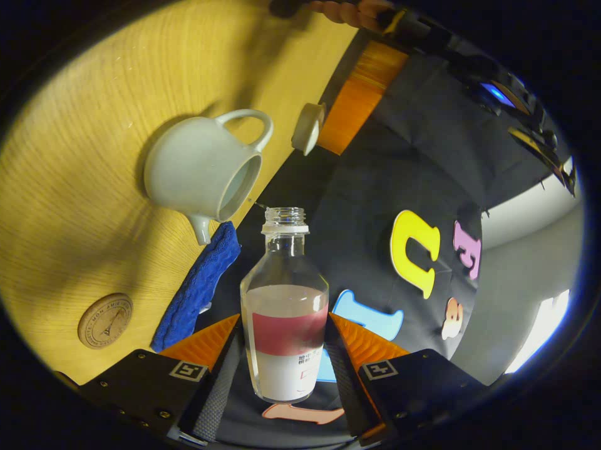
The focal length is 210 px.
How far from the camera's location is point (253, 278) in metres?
0.113

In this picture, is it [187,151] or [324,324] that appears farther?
[324,324]

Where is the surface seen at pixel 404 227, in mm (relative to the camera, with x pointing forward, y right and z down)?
(708, 408, 10)

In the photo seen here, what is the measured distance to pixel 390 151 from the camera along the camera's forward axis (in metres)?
0.759

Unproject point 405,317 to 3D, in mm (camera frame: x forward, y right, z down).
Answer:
(573, 385, 366)

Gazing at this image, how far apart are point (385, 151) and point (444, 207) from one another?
1.427 feet

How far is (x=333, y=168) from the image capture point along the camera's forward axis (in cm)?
68.2

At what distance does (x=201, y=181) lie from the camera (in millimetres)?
92

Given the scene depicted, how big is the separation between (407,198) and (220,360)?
867 millimetres

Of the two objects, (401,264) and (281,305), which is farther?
(401,264)

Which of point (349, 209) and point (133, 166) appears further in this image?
point (349, 209)

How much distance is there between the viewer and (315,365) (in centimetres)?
11.2

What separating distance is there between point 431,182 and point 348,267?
0.644 meters

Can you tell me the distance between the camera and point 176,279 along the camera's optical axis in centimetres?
25.4

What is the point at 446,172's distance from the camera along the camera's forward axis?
0.797 metres

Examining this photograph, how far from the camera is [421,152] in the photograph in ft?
2.570

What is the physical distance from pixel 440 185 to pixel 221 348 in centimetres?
106.7

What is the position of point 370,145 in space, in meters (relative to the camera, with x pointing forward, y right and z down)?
(0.745, 0.301, -0.378)

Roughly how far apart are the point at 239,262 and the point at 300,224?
440mm

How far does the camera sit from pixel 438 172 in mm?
786

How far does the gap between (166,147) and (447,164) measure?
110.2 cm

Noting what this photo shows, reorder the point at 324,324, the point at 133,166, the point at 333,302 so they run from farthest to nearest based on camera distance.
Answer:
the point at 333,302 → the point at 324,324 → the point at 133,166

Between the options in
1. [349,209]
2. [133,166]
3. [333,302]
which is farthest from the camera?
[349,209]
